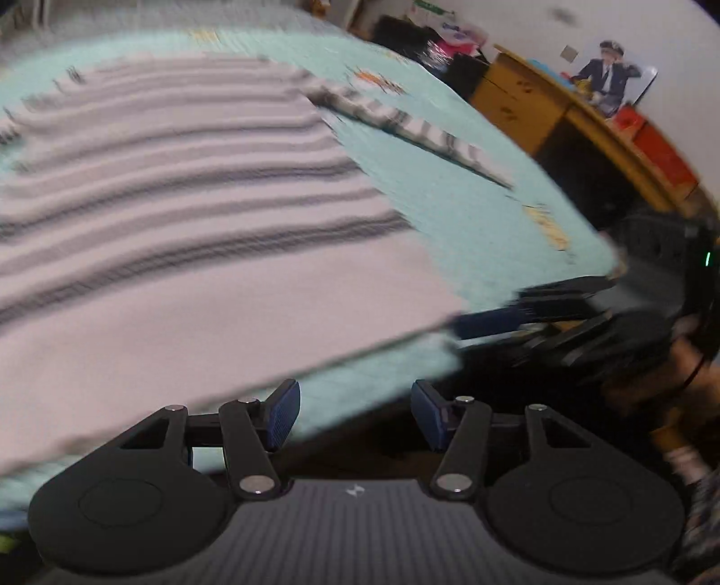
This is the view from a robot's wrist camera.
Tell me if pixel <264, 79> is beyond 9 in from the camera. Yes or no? yes
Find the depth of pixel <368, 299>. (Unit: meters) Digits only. 0.232
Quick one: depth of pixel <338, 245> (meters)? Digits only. 0.251
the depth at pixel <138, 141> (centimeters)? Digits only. 24.8
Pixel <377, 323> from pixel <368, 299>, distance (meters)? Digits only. 0.019
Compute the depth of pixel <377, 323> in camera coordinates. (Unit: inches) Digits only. 8.8
